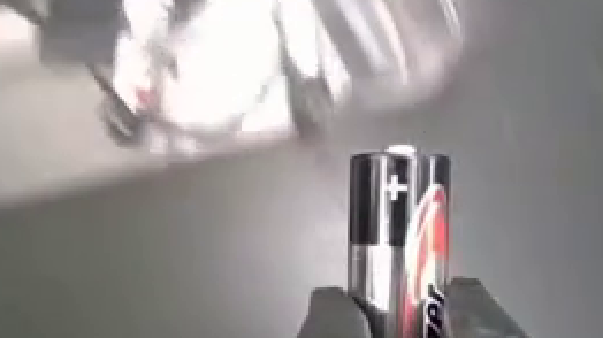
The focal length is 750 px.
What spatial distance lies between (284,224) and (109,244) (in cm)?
4.8

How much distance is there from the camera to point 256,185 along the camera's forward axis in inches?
8.37

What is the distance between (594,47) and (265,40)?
0.105 m

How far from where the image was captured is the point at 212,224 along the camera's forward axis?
0.679 ft

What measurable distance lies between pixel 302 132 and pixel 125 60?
0.057m

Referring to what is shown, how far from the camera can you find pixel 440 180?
0.104m

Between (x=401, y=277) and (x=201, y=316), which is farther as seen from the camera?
(x=201, y=316)

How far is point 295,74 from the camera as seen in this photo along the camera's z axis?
227 millimetres

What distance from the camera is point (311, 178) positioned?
8.44 inches

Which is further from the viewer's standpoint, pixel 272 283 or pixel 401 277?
pixel 272 283

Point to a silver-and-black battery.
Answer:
(403, 279)

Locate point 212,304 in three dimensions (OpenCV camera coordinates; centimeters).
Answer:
(-2.4, 3.6, 19.8)

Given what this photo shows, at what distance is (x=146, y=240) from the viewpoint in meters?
0.204

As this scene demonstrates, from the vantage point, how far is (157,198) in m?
0.209

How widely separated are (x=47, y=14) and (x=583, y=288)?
176 millimetres

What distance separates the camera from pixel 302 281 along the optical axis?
20.3 cm

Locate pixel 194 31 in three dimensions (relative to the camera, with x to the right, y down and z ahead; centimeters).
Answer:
(-3.3, -4.2, 23.0)
